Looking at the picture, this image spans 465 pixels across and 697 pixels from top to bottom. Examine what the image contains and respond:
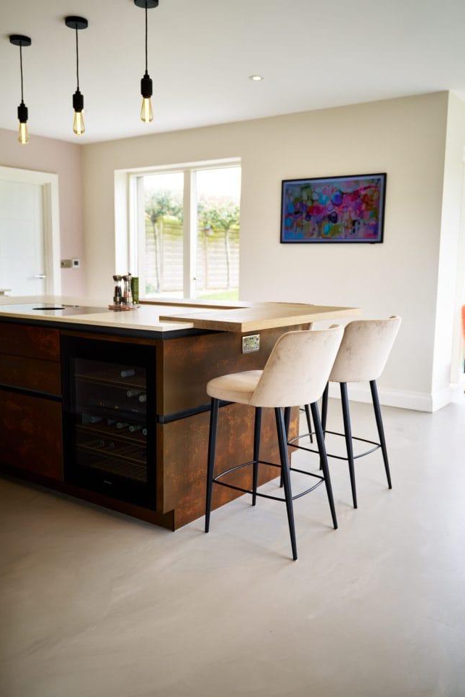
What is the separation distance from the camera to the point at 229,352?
114 inches

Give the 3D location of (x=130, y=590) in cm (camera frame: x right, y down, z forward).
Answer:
(-38, 91, 221)

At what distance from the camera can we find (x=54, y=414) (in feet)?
9.78

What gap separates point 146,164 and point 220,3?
11.8 feet

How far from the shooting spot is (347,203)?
17.2 feet

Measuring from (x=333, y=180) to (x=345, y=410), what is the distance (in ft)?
9.72

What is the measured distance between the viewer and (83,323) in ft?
8.97

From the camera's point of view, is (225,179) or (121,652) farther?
(225,179)

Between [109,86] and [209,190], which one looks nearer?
[109,86]

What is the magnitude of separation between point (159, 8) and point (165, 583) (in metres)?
2.99

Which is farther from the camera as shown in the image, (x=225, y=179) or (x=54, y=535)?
(x=225, y=179)

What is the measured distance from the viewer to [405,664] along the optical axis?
1.81m

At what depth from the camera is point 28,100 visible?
5.24 metres

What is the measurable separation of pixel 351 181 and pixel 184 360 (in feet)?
10.6

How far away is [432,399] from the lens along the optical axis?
5024 millimetres

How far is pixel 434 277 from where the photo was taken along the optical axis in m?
4.88

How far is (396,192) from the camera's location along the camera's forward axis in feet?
16.4

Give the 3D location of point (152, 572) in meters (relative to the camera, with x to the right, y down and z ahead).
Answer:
(-0.32, 0.89, 2.33)

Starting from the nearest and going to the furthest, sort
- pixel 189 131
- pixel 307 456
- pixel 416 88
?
pixel 307 456, pixel 416 88, pixel 189 131

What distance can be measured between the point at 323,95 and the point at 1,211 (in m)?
3.77

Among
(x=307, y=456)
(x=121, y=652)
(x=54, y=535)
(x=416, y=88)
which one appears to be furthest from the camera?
(x=416, y=88)

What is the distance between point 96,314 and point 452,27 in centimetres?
267

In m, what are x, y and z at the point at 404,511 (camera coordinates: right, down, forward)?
(0.87, 0.82, 2.97)
